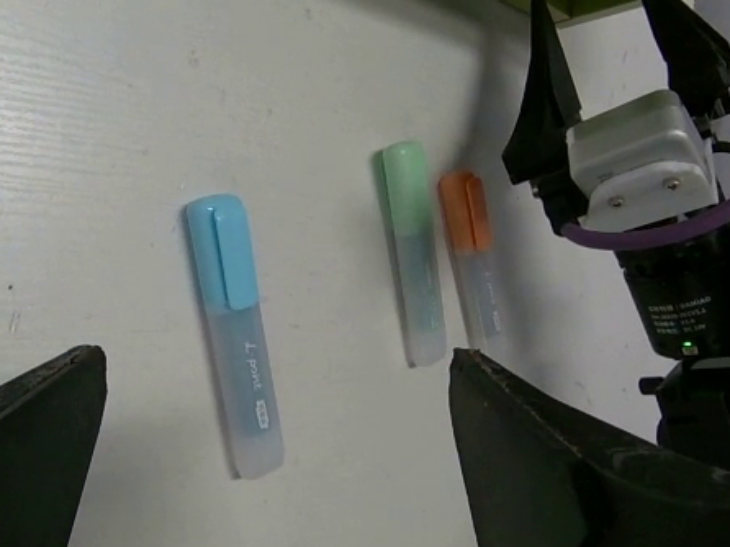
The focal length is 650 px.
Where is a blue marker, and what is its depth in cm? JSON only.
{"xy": [220, 233], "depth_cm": 24.7}
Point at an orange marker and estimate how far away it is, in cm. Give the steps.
Pixel: (460, 189)
Endpoints: (457, 173), (490, 337)
Apparent span = sqrt((490 - 457)**2 + (337 - 173)**2) = 167 px
Actual span ~ 9.9 cm
Depth = focal length * actual span / apparent span = 650 * 9.9 / 167 = 38.5 cm
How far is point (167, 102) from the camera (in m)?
0.248
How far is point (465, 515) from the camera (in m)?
0.391
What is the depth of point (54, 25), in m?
0.218
